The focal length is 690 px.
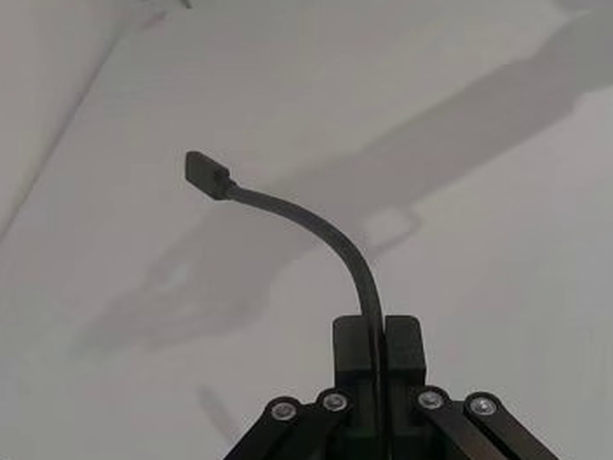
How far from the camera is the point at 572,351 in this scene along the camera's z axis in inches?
11.55

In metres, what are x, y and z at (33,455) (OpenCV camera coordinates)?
(-0.160, 0.133, 0.406)

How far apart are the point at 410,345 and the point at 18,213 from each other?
1.849ft

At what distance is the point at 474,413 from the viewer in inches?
5.64

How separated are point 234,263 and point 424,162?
13.5 centimetres

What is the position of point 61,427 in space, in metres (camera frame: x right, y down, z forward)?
(-0.145, 0.118, 0.412)

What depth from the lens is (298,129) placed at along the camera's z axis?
1.676 ft

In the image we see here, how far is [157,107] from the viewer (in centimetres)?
65.2

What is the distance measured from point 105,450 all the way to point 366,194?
0.694 feet

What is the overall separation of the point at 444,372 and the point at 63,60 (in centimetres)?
59.4

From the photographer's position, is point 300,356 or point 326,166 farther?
point 326,166

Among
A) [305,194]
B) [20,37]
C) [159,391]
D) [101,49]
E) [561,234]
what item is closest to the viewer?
[561,234]

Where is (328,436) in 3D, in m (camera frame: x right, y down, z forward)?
(0.005, 0.044, 0.143)

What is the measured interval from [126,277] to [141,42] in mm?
392

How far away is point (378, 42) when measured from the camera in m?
0.542

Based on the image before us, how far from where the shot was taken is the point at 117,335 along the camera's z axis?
1.464 feet

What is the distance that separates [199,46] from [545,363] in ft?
1.708

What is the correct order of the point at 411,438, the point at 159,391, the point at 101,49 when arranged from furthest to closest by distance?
1. the point at 101,49
2. the point at 159,391
3. the point at 411,438

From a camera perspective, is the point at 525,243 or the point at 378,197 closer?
the point at 525,243

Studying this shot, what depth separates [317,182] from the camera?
1.496 feet

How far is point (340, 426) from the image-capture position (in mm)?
146

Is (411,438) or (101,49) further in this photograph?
(101,49)

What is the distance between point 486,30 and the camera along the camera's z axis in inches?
19.08
